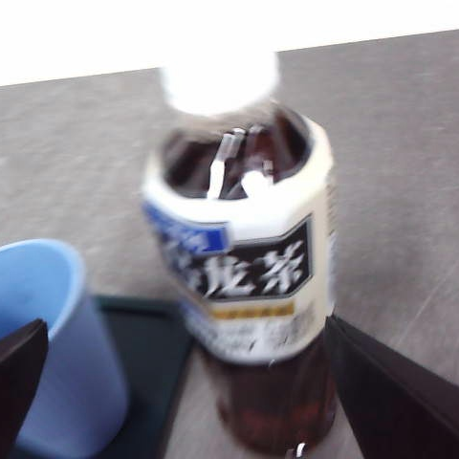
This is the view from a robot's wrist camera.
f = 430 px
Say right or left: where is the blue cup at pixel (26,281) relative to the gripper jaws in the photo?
left
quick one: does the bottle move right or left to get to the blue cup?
left
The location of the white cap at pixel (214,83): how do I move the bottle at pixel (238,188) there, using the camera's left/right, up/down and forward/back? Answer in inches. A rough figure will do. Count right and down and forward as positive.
+0, -1, -1
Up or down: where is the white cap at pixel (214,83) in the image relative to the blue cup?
up
